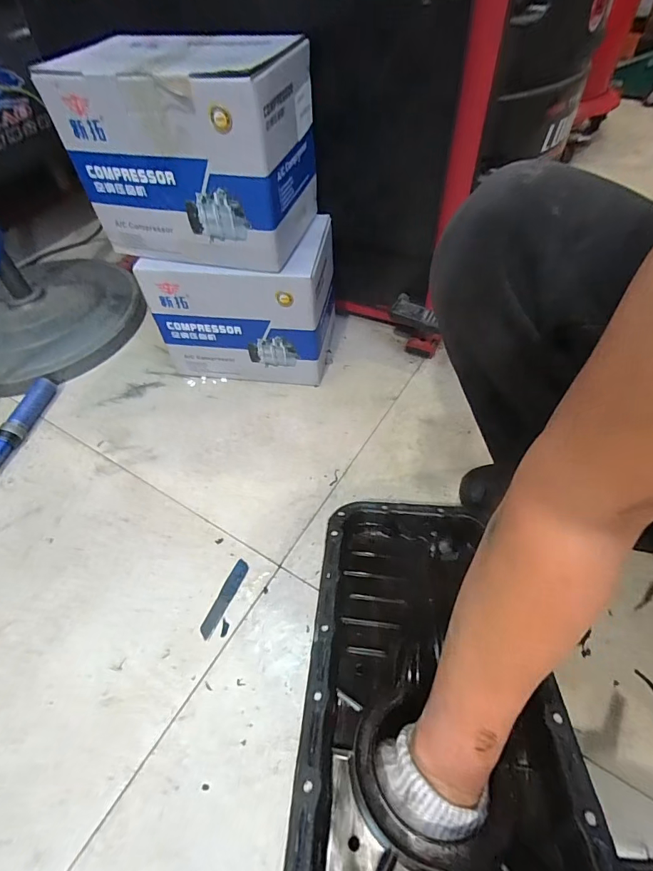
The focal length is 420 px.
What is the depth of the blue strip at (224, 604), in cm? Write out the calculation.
Edge pixels: (245, 561), (203, 639)
Physical size ~ 11.3 cm
Size in pixels = sqrt((245 - 203)**2 + (639 - 561)**2) = 89 px
Depth = focal length * physical size / size in pixels = 420 * 11.3 / 89 = 53.3 cm
